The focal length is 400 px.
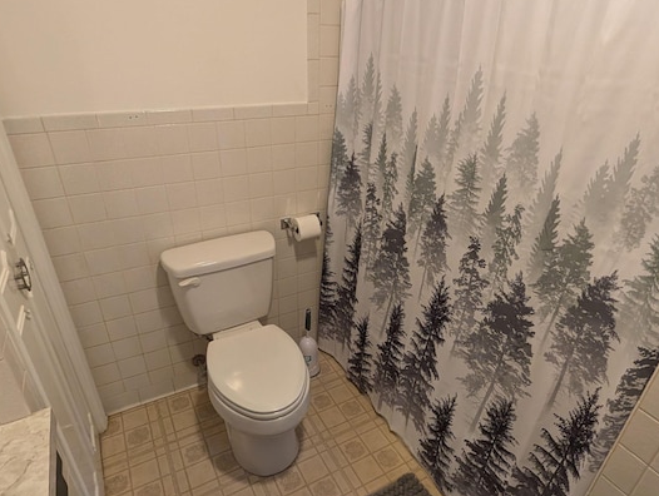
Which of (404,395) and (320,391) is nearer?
(404,395)

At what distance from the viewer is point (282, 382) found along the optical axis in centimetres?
137

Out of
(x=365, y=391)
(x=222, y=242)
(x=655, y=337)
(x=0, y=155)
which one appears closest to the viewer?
(x=655, y=337)

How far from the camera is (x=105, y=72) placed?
1228mm

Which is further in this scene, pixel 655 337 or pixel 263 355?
pixel 263 355

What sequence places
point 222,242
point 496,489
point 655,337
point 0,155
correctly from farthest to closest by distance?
point 222,242 → point 496,489 → point 0,155 → point 655,337

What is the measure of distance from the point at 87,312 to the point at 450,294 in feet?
4.31

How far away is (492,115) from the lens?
3.33 feet

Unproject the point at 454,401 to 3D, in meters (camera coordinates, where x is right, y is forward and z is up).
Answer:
(0.42, 1.36, -0.51)

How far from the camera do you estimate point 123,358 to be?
1.68m

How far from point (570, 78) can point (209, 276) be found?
124 centimetres

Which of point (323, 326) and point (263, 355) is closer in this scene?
point (263, 355)

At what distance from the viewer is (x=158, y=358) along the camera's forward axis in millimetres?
1766

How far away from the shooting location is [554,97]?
88 cm

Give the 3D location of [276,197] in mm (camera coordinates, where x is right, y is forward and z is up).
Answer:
(-221, 1671, 212)

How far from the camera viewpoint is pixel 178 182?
146cm

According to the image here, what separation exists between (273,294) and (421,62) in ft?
3.84

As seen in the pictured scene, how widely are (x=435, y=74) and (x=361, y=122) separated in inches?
15.7

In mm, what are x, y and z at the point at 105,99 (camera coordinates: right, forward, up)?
(-703, 1258, 468)

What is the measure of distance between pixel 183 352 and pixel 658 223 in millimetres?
1728

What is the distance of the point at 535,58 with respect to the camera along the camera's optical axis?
89 cm

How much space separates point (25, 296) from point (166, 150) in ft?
2.07

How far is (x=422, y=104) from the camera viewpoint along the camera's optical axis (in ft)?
4.02
